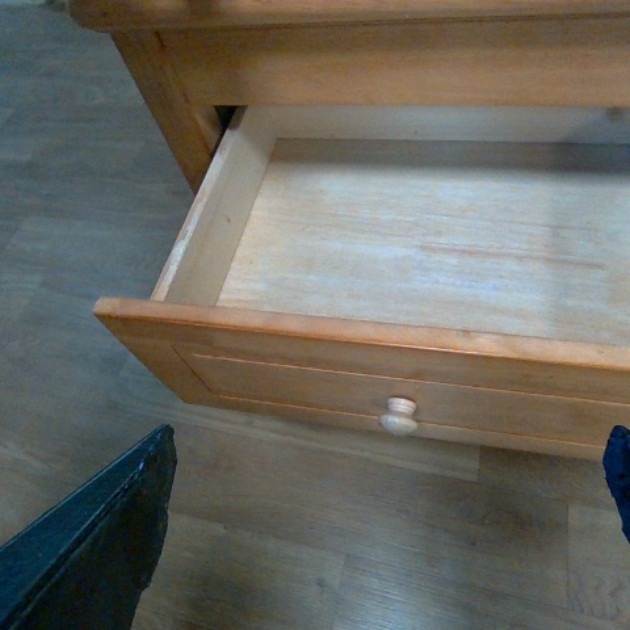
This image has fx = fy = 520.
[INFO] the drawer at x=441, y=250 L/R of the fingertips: right
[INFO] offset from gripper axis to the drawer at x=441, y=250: right by 75 mm, down by 91 mm
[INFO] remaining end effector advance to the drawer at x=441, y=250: 317 mm
